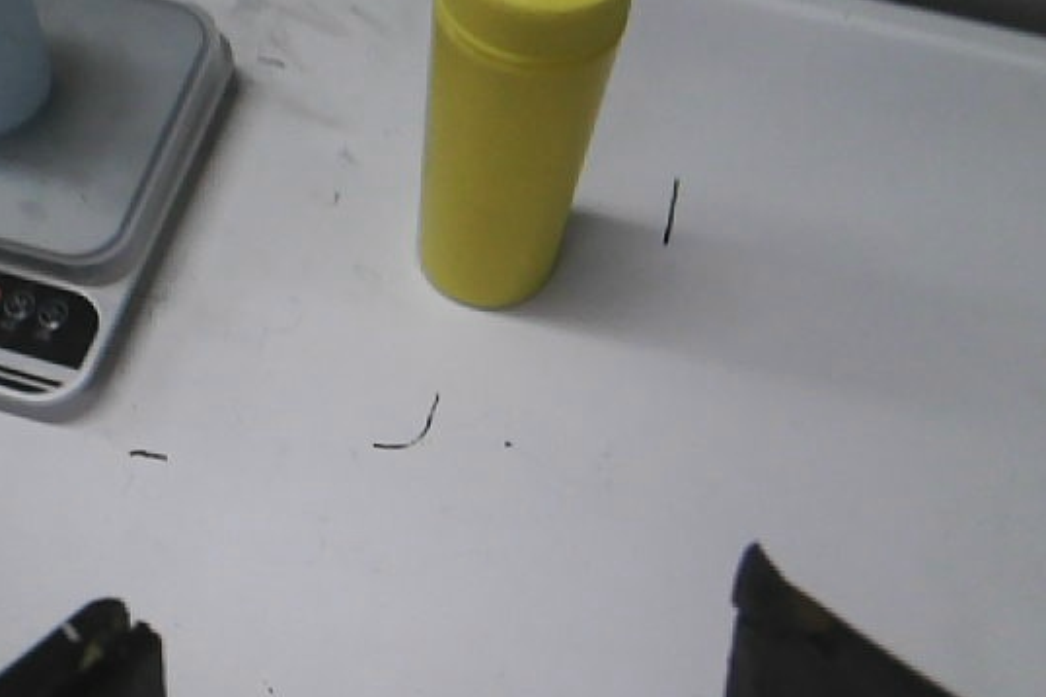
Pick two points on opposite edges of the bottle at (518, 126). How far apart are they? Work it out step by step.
Real span ~ 5.5 cm
Opposite edges: (428, 120), (589, 132)
Span in the image = sqrt((589 - 428)**2 + (132 - 120)**2) = 161 px
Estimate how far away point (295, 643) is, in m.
0.362
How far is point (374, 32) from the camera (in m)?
0.498
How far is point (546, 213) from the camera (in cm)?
36.4
